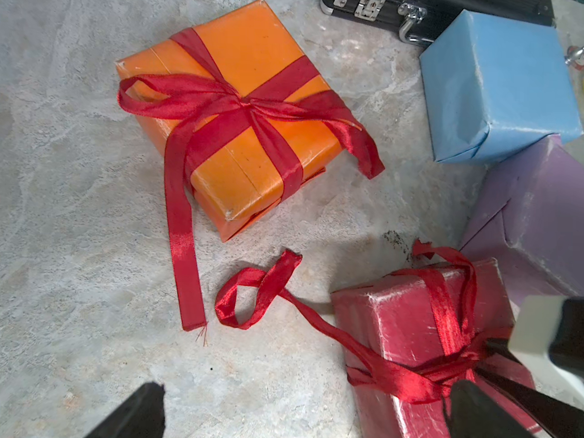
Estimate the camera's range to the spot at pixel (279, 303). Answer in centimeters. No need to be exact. approximately 29 cm
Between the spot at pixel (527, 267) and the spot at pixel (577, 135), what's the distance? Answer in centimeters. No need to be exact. approximately 16 cm
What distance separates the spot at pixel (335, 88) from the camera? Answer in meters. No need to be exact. approximately 0.35 m
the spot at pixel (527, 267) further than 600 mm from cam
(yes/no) no
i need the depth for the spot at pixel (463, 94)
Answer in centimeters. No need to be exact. approximately 31 cm
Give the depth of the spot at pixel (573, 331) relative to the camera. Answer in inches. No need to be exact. approximately 5 in
